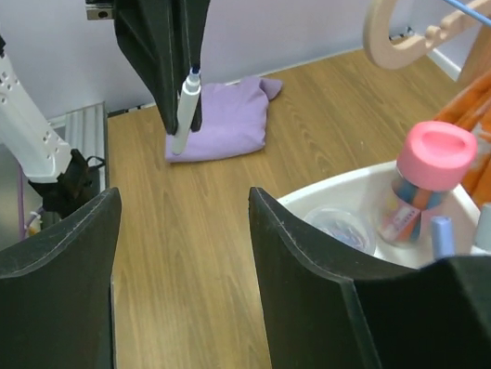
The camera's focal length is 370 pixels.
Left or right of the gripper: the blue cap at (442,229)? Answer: Right
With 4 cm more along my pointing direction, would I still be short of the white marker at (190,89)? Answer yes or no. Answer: Yes
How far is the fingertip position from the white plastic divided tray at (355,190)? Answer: 22.8 cm
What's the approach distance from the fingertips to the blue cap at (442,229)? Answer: 3.0 cm
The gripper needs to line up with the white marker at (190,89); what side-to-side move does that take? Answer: Right: 0.3 cm
